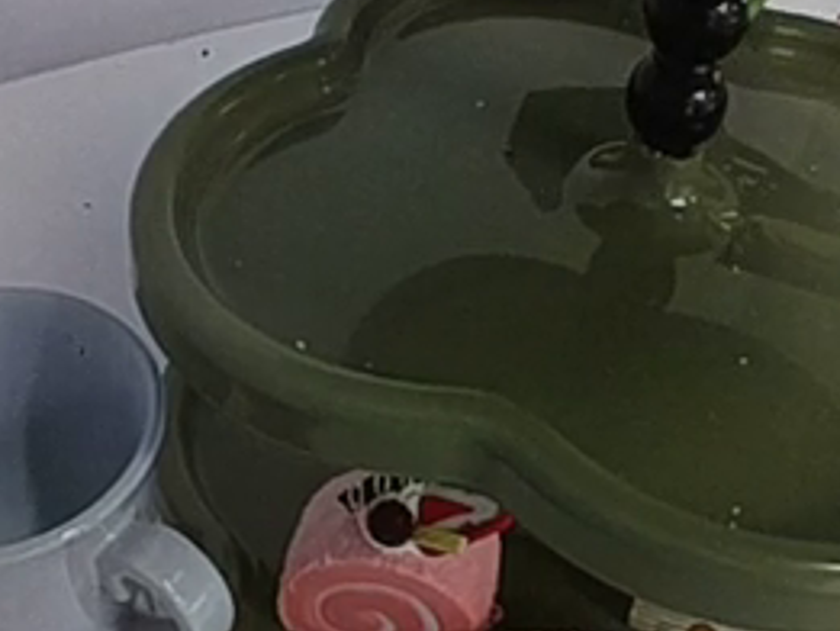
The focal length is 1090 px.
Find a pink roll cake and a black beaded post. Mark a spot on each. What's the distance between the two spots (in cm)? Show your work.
Pink roll cake: at (410, 606), depth ~ 28.6 cm
Black beaded post: at (696, 11), depth ~ 22.1 cm
Difference in the image plane ~ 15.5 cm
Depth difference = 28.6 - 22.1 = 6.5 cm
Straight-line distance = sqrt(difference in the image plane**2 + depth difference**2) = sqrt(15.5**2 + 6.5**2) = 16.8 cm
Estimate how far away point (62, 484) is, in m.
0.279
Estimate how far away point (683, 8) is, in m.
0.222
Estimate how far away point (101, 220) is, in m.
0.425
